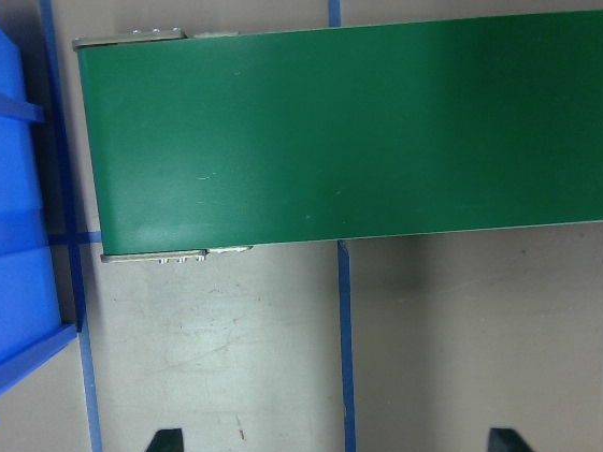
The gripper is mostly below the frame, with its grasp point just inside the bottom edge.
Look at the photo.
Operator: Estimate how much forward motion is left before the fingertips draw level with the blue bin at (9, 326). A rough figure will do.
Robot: 21 cm
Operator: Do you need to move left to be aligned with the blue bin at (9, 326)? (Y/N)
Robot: Y
